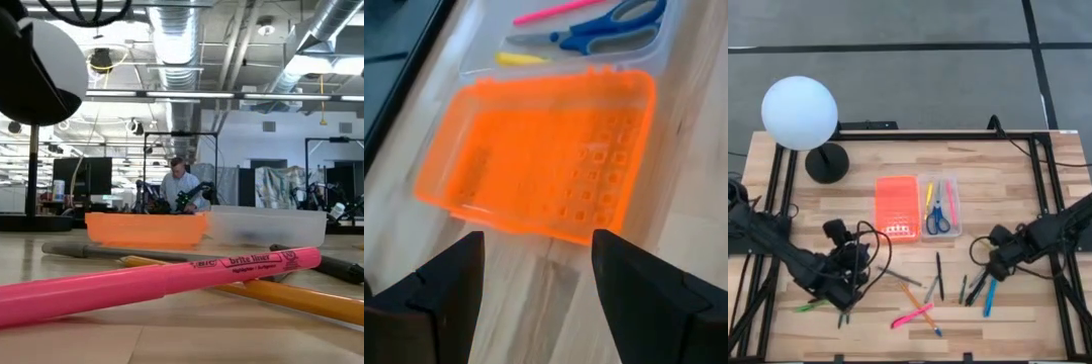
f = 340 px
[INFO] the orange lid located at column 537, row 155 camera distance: 12.0 inches
